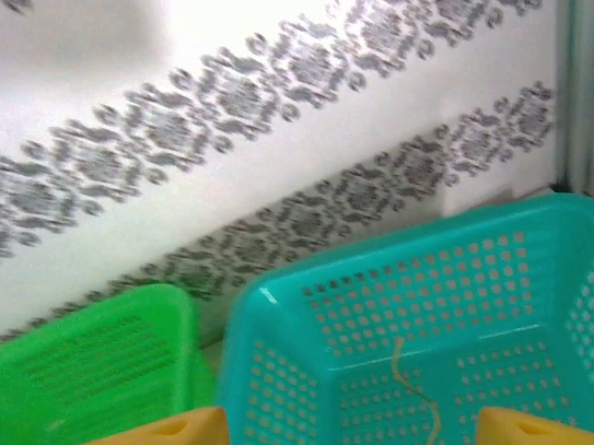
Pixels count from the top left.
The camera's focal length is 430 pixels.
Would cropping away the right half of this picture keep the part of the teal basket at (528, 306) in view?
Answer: no
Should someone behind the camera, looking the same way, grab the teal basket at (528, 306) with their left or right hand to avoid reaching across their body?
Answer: right
